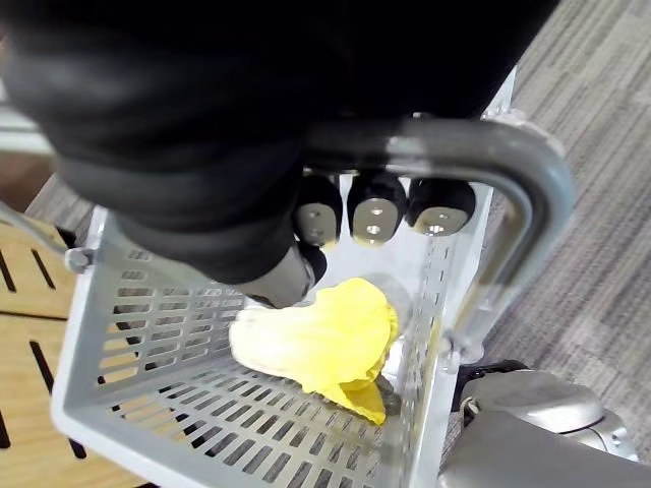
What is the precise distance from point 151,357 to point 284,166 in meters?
0.307

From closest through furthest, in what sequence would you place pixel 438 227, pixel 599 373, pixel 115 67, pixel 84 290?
1. pixel 115 67
2. pixel 438 227
3. pixel 84 290
4. pixel 599 373

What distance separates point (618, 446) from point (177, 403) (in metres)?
0.376

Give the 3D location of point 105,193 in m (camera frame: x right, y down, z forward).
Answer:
(-0.039, -0.011, 0.056)

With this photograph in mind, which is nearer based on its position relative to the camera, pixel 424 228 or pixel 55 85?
pixel 55 85

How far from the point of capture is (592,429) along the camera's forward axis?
0.811 feet

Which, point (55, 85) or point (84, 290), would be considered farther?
point (84, 290)

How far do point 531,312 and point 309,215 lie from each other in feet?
2.118

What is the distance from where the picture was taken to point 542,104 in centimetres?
62.9

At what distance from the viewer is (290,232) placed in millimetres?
82

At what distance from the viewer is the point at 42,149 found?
10.3cm

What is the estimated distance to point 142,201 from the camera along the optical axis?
0.056 metres

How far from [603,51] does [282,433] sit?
90.3 cm

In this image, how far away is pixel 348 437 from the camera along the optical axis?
10.66 inches

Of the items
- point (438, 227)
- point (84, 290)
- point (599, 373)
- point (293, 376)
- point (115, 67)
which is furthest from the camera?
point (599, 373)

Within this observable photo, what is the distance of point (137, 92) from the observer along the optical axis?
4.2 cm

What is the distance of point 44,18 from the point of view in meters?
0.037

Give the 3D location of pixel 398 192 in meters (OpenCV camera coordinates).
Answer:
(0.023, -0.018, 0.086)

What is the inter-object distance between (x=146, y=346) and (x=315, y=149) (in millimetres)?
300

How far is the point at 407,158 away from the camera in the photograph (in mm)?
64

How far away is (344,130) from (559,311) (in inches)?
26.77

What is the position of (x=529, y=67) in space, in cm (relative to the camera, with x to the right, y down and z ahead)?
(45.4, -40.4, 65.3)

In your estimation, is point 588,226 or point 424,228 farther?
point 588,226
